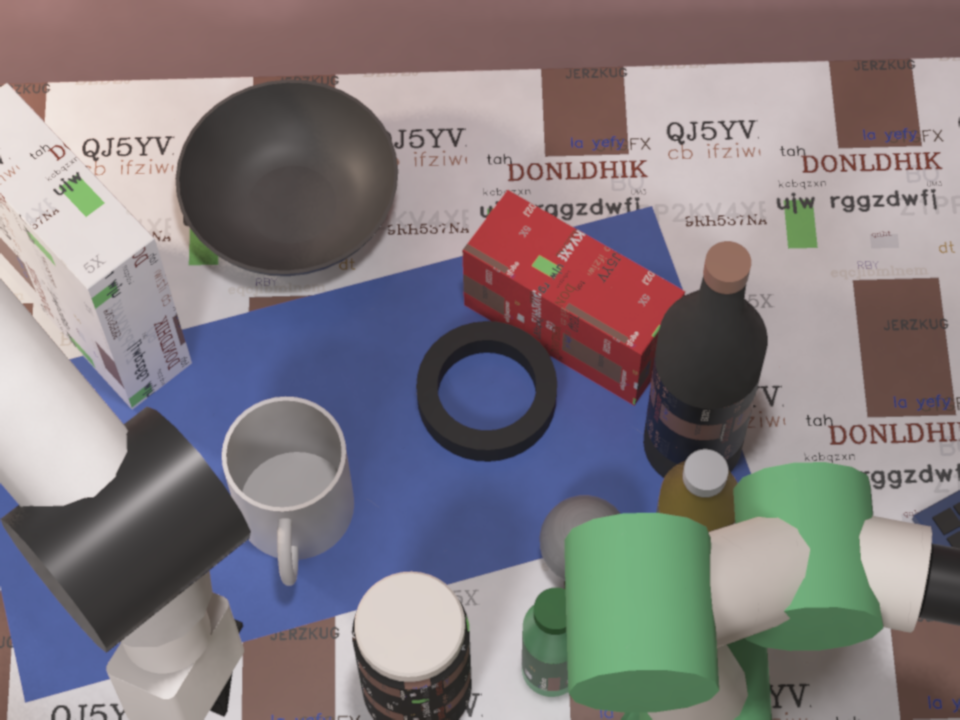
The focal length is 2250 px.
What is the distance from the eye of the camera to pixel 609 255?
66.61 inches

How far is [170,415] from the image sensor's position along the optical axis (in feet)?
5.72

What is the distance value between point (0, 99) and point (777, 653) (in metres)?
0.69

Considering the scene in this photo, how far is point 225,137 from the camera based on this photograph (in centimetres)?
181.8

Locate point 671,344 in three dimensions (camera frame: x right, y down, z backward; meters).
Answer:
(0.131, -0.011, -1.545)

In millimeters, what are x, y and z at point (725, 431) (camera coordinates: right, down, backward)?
(177, 52, -1622)

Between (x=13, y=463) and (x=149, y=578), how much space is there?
0.294 ft

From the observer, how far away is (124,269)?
157.4cm

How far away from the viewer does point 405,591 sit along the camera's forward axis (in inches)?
59.91

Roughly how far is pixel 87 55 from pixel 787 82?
2.205 feet

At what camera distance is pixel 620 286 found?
1681 millimetres

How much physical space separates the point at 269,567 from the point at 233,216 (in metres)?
0.30

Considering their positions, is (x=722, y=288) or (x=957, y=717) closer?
(x=722, y=288)

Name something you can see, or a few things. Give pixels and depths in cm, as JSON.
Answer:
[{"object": "mug", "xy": [289, 473], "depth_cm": 171.8}]

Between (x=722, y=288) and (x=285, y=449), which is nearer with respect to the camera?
(x=722, y=288)

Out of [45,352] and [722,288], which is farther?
[722,288]

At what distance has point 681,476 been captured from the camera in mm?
1568

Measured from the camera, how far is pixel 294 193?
1.82 meters
